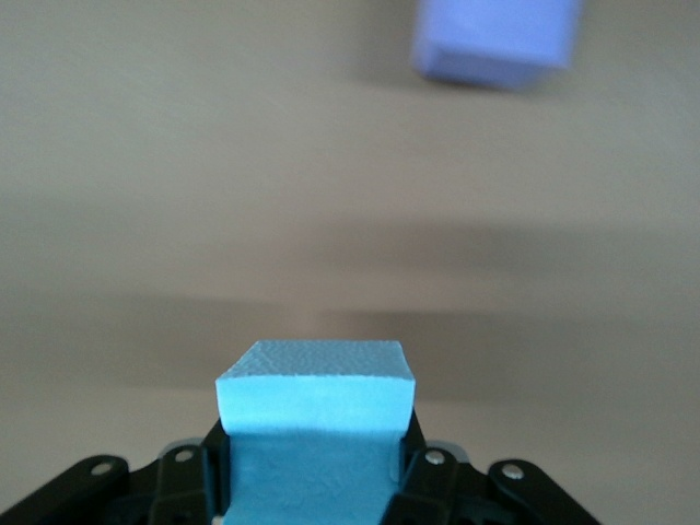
### Where along the depth axis is the blue block seen at (316,410), counting from the camera? No need to be exact.
13cm

### Give me the depth of the surface at (275,428). No need to be exact.
13cm

### Give me the depth of the surface at (520,210). No need to be exact.
26cm

### How far are the surface at (275,428) and the surface at (31,83) from each other? No need to be exact.
25cm

### Who is nearer to the camera, the surface at (31,83) or the surface at (596,353)?
the surface at (31,83)

### Length of the straight line joining the blue block seen at (316,410) and the surface at (520,210)? No need to be exact.
20cm

